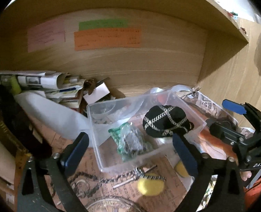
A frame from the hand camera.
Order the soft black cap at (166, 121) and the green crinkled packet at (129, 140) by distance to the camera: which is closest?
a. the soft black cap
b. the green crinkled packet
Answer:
b.
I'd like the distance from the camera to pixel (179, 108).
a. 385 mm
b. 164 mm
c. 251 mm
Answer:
c.
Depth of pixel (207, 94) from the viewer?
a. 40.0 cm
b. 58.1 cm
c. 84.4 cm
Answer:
a.
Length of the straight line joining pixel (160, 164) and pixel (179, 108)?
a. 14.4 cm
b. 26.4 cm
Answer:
a.
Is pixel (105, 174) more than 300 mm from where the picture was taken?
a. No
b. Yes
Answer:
a.
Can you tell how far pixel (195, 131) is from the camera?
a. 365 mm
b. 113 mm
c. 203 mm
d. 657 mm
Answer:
c.
